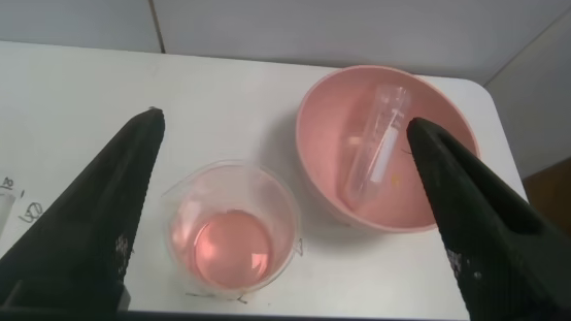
<question>Would a 2 inches gap between the fingers be wide enough for the emptied test tube?</question>
<answer>Yes.</answer>
<question>Which way should someone move the emptied test tube so it appears centred left-to-right in the photo, with the camera unchanged?</question>
<answer>left</answer>
